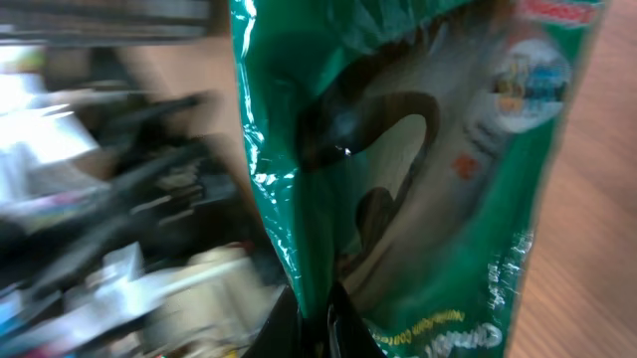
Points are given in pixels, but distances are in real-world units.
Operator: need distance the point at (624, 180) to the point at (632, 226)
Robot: 1in
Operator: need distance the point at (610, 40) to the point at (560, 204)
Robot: 4in
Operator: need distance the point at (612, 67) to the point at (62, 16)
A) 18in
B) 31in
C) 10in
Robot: A
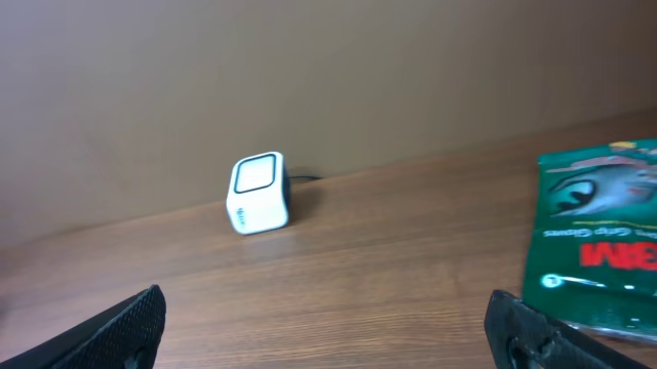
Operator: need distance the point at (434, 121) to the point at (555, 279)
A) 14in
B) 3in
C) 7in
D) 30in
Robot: A
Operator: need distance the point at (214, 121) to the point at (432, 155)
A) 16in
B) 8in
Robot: A
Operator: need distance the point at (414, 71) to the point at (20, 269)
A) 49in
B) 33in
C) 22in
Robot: B
